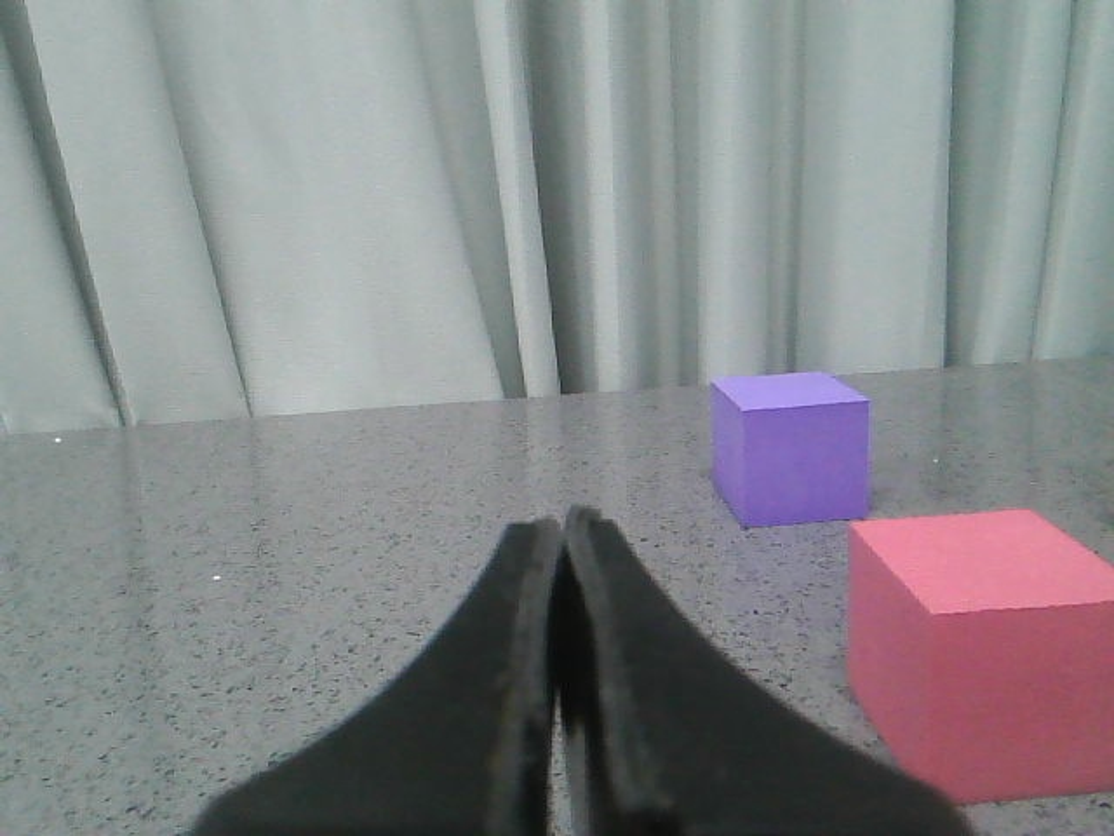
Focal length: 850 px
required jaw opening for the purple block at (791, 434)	8 centimeters.
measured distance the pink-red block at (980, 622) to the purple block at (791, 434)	19 centimeters.
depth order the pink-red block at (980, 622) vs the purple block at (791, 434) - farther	The purple block.
